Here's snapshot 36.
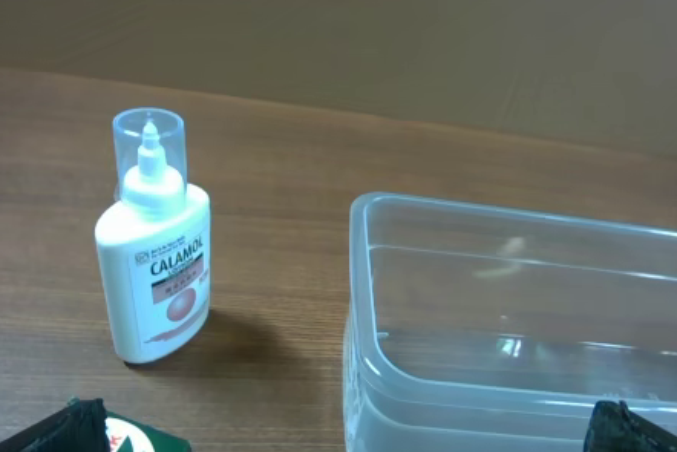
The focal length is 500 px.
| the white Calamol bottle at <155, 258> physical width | 2.1 in |
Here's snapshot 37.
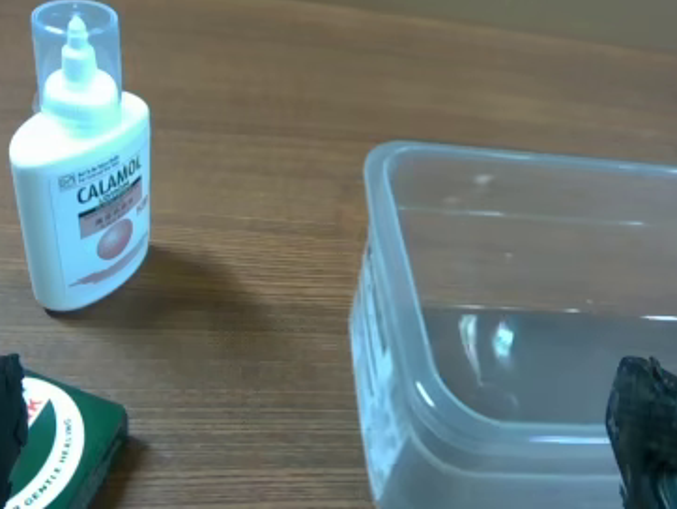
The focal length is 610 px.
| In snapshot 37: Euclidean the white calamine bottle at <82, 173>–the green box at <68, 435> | 3.7 in |
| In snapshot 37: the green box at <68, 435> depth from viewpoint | 8.3 in |
